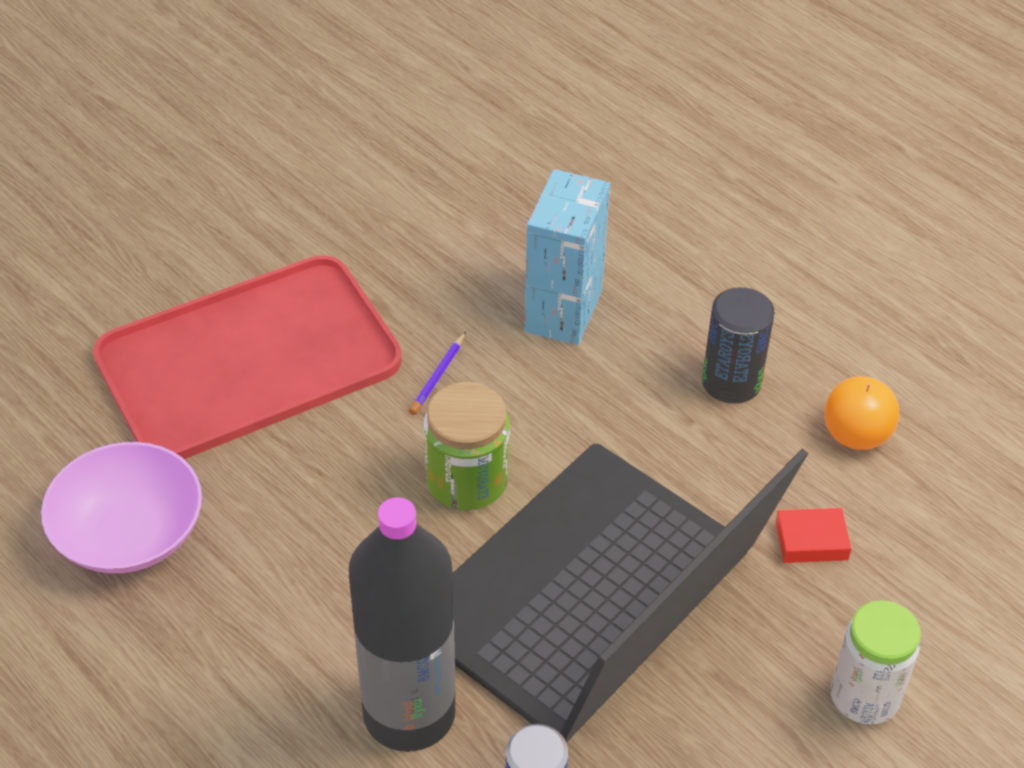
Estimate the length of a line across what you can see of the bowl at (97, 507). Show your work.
Real size ≈ 15.5 cm
Endpoints: (42, 507), (199, 507)
Apparent size = 199 - 42 = 157 px
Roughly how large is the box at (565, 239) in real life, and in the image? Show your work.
Real size ≈ 18.8 cm
Endpoints: (558, 339), (570, 174)
Apparent size = sqrt((570 - 558)^2 + (339 - 174)^2) = 165 px
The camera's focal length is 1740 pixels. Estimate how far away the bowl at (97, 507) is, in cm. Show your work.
Depth = focal length * real size / apparent size = 1740 * 15.5 / 157 = 171.8 cm
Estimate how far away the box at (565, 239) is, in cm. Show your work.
Depth = focal length * real size / apparent size = 1740 * 18.8 / 165 = 198.3 cm
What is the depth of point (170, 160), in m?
2.148
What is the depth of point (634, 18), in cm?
234.7
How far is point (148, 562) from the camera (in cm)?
169.7
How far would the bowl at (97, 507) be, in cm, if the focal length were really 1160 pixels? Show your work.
Depth = focal length * real size / apparent size = 1160 * 15.5 / 157 = 114.5 cm
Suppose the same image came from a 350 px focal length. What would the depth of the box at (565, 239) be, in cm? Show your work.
Depth = focal length * real size / apparent size = 350 * 18.8 / 165 = 39.9 cm
